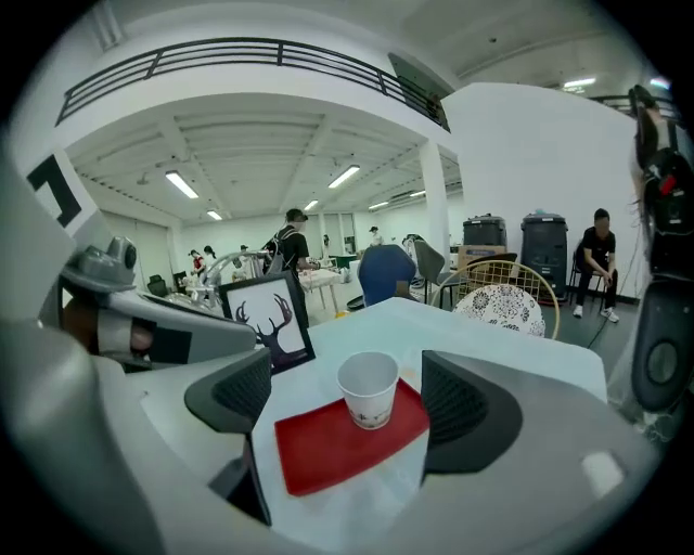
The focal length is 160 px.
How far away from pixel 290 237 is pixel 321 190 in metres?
3.65

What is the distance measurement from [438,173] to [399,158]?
129.9cm

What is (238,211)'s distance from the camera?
447.3 centimetres

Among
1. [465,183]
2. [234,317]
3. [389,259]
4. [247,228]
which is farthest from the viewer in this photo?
[247,228]

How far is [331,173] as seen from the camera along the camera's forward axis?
3.56 m

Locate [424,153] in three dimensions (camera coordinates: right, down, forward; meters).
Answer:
(1.217, -1.839, 2.038)

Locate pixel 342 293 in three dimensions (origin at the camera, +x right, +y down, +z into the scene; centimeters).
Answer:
(-6.7, 45.2, 370.0)

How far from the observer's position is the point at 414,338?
13.43 inches

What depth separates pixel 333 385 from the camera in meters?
0.25

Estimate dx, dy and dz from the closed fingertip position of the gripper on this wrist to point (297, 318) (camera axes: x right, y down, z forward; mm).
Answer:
(-92, 40, 221)

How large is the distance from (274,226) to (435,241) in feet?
15.68

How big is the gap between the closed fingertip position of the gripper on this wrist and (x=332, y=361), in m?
0.24

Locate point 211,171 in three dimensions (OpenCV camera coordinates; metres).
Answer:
(-2.439, -1.866, 2.226)

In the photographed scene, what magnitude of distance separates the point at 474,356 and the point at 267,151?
3254mm

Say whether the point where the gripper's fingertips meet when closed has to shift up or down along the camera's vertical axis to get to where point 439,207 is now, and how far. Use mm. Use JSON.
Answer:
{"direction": "up", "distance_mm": 999}

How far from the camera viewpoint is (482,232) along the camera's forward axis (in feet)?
5.79

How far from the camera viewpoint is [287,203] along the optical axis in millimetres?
4639

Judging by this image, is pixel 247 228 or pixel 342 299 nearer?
pixel 342 299

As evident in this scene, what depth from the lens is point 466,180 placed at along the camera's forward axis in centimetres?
223.9

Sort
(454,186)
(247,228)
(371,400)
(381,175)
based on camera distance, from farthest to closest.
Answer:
(247,228)
(454,186)
(381,175)
(371,400)

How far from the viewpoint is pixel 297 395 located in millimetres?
232

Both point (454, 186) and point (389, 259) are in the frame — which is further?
point (454, 186)

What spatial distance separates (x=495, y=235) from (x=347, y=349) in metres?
2.40

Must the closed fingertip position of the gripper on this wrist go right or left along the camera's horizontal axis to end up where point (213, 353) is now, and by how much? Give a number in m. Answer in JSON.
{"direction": "left", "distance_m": 0.072}

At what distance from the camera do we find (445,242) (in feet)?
7.17

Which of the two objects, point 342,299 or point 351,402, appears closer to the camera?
point 351,402

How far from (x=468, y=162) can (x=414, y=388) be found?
3473mm
